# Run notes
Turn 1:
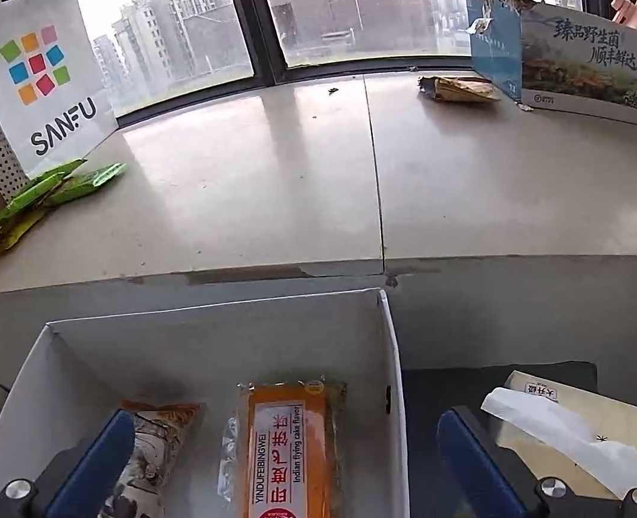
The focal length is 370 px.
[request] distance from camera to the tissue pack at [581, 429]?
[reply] Around 12.8 cm.
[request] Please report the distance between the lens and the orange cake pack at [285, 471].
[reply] Around 20.1 cm.
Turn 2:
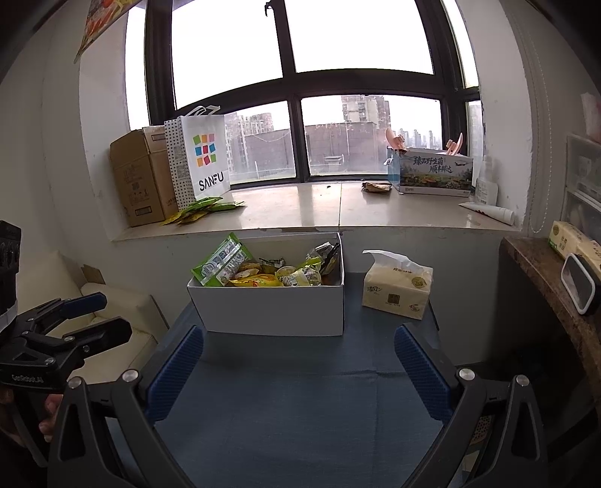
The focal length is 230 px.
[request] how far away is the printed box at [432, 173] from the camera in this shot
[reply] Around 67.2 cm.
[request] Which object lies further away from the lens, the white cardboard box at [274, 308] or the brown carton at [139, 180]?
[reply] The brown carton.
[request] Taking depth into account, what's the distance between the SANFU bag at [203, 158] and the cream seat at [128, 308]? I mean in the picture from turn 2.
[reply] Around 71.5 cm.
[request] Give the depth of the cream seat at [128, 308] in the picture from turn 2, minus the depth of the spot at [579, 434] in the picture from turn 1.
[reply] 64.4 cm.
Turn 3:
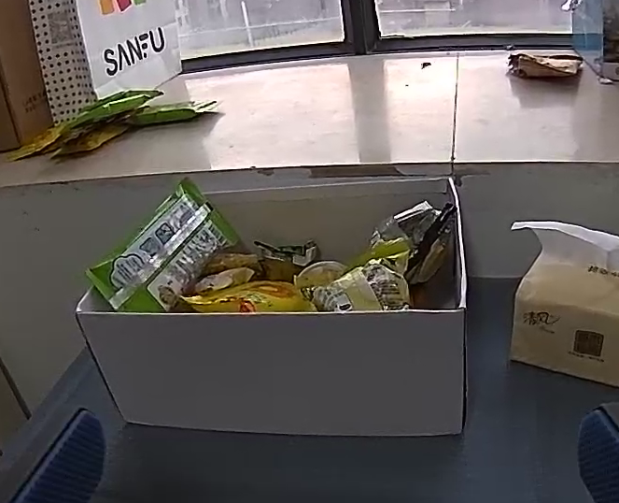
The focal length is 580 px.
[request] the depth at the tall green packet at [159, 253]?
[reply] Around 48.3 cm.
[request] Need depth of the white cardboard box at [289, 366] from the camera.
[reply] Around 39.7 cm.
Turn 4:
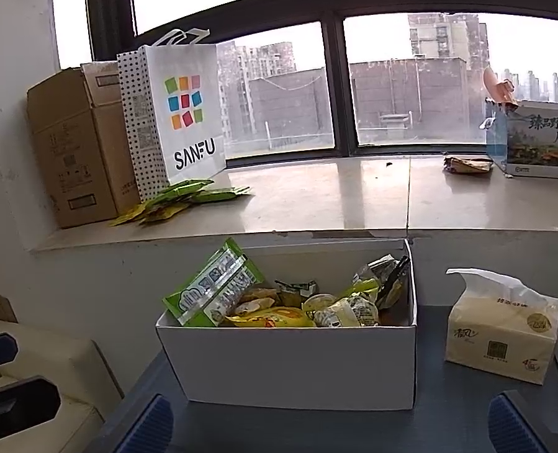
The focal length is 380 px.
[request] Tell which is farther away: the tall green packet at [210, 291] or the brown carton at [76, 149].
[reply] The brown carton.
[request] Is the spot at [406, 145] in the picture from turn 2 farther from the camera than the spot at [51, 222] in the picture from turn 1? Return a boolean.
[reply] True
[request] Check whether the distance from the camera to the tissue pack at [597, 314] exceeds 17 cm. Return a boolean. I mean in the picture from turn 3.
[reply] True
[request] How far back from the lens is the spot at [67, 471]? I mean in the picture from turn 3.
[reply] Around 9.5 cm.
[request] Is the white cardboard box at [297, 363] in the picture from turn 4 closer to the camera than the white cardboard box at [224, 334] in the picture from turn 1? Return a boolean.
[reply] False
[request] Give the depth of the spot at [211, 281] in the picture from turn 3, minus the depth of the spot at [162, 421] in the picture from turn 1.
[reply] 25.8 cm.
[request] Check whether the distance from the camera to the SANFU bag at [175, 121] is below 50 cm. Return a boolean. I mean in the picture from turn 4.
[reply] False
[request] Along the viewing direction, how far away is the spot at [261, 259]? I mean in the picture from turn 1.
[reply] Around 25.1 cm.
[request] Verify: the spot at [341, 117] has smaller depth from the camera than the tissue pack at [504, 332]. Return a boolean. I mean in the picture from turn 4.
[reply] False
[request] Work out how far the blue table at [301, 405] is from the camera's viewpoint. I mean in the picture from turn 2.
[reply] Around 29.8 cm.
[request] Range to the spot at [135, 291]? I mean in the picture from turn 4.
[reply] Around 74.4 cm.
